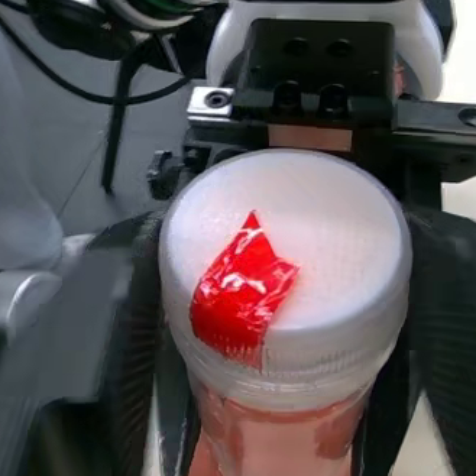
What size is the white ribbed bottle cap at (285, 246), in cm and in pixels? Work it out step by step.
Physical size ≈ 4.1 cm
Endpoints: (285, 151), (285, 410)
Size in the image = 410 - 151 = 259 px
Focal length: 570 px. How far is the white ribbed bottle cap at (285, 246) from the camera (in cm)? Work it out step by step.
Depth = focal length * physical size / size in the image = 570 * 4.1 / 259 = 9.0 cm
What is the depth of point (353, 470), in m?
0.102
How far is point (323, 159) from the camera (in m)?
0.097
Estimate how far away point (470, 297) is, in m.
0.068
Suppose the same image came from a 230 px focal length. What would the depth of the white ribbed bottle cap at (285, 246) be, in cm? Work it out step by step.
Depth = focal length * physical size / size in the image = 230 * 4.1 / 259 = 3.6 cm
